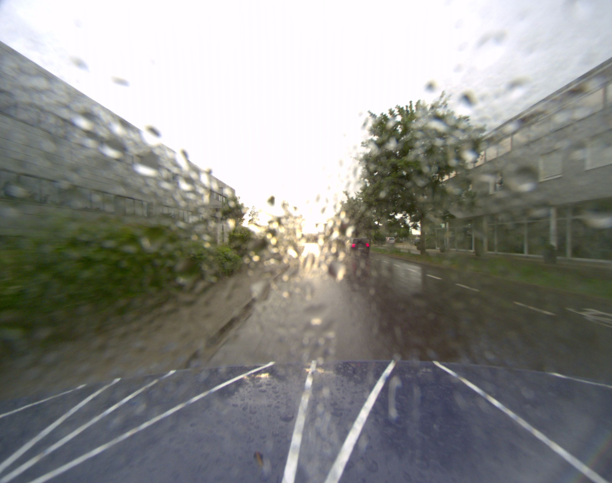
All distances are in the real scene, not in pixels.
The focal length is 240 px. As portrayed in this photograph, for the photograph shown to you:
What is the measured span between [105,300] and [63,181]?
1663 cm

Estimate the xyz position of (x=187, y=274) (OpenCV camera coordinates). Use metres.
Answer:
(-3.08, 0.86, 6.30)

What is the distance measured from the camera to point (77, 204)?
16312 mm

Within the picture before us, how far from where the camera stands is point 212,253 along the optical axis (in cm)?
832

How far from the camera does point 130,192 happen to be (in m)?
20.6

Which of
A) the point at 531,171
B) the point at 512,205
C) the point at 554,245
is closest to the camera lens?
the point at 554,245

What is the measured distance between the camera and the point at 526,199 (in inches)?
536

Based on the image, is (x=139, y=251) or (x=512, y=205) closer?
(x=139, y=251)

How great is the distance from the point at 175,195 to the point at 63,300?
26.8 meters

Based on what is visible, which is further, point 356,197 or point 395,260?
point 356,197

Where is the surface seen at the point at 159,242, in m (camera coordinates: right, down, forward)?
(-3.17, 0.01, 5.26)

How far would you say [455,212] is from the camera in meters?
20.9

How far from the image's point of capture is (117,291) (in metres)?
4.38

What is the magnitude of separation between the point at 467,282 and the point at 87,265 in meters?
10.5

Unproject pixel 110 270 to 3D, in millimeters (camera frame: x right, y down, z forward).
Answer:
(-3370, 502, 4220)

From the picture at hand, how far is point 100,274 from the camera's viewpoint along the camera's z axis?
158 inches

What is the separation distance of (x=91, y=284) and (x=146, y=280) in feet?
3.11

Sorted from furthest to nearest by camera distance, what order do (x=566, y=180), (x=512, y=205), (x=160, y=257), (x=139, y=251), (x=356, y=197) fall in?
(x=356, y=197) > (x=512, y=205) > (x=566, y=180) > (x=160, y=257) > (x=139, y=251)

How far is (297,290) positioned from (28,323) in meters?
5.73

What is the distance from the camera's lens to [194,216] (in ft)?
104

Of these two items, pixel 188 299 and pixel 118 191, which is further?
pixel 118 191

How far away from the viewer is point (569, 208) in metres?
12.1

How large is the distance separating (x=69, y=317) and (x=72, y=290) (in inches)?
16.3
